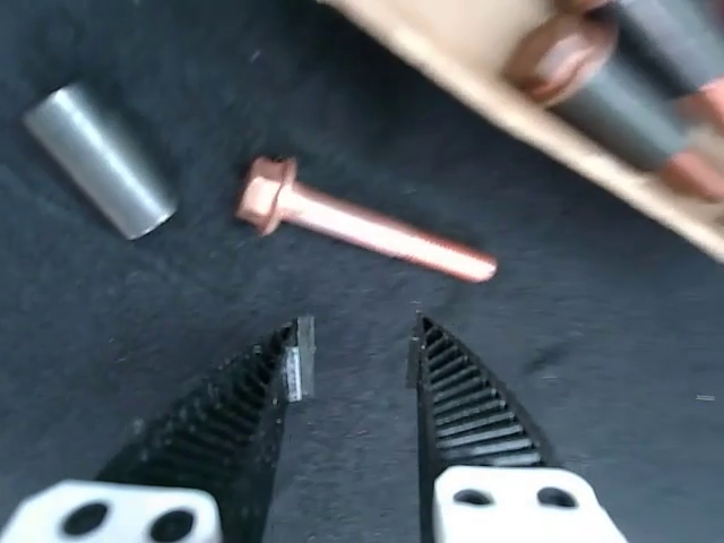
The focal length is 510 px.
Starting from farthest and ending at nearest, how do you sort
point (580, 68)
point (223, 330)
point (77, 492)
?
point (223, 330) → point (580, 68) → point (77, 492)

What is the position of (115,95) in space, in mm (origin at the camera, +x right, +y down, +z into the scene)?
(-54, -39, 119)

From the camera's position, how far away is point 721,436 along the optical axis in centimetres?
16.8

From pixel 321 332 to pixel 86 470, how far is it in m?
0.10

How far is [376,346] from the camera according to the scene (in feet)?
0.48

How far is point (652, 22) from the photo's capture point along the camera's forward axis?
10.6 centimetres

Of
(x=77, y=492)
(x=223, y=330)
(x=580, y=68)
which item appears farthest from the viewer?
(x=223, y=330)

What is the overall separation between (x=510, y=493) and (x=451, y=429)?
17 millimetres

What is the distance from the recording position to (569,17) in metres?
0.11

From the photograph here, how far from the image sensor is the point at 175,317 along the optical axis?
142 mm

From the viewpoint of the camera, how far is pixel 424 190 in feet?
0.42

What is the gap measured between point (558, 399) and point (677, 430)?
4.3cm

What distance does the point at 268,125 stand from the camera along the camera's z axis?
0.399 feet

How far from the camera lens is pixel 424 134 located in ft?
0.40

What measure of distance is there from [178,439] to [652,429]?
5.90 inches

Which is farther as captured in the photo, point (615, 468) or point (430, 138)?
point (615, 468)

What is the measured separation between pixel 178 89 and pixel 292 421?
0.332ft

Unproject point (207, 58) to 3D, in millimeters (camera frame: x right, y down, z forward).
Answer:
(-32, -46, 116)

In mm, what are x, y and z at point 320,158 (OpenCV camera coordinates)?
(-8, -26, 125)

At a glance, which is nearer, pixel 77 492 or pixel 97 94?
pixel 77 492

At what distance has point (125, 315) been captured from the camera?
14.1 centimetres

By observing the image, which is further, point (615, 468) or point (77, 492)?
point (615, 468)
